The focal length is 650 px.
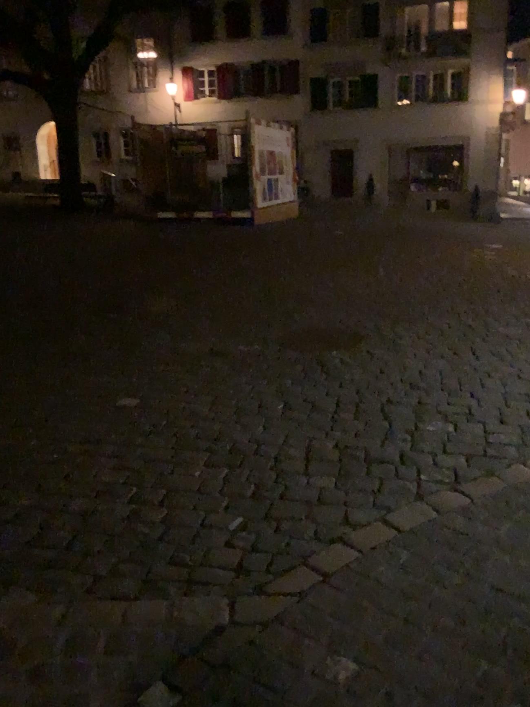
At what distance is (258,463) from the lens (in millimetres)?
3209

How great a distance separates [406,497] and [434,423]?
0.79 metres

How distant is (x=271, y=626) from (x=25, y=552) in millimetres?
1056

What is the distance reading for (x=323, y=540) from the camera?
2.54 m

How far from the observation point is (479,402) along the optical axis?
12.2 ft

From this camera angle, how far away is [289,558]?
2436mm

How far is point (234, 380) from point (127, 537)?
71.8 inches

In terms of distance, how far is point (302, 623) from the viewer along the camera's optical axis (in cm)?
207

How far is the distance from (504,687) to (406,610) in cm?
39

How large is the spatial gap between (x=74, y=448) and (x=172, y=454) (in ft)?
1.75

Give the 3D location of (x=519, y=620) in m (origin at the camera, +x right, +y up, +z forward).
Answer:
(0.79, -0.82, 2.01)

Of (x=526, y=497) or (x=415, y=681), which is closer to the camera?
(x=415, y=681)

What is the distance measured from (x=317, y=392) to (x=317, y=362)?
58 cm

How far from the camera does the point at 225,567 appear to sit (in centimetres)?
241

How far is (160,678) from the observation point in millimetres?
1883

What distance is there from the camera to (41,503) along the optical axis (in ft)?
9.51

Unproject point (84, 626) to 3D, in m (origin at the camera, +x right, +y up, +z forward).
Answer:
(-0.58, -0.88, 2.11)

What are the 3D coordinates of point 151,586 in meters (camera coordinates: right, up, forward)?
(-0.40, -0.82, 2.32)

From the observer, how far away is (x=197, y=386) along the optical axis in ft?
13.9
